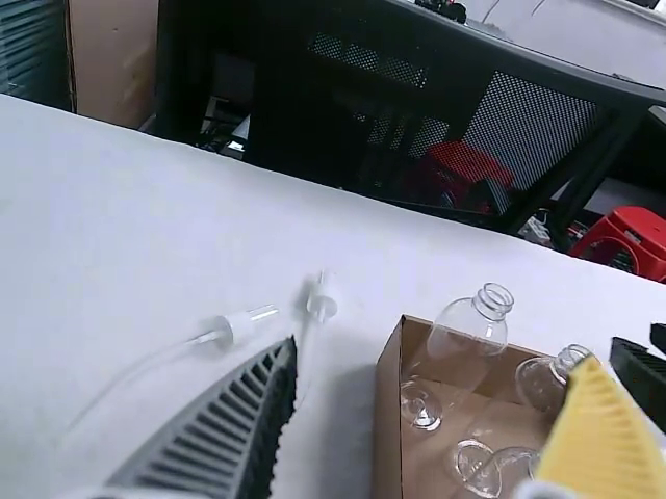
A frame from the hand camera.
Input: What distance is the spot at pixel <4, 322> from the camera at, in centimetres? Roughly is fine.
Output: Maybe 29 centimetres.
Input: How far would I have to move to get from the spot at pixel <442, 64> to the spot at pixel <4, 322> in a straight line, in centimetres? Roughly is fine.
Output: Just about 46 centimetres.
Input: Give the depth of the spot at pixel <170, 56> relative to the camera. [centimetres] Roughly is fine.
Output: I'd say 138 centimetres.
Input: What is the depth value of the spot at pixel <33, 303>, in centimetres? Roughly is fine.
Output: It's about 31 centimetres away.
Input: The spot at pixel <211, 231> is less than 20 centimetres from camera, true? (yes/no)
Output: No.
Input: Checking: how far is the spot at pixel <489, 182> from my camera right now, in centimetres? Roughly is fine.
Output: It's about 66 centimetres away.
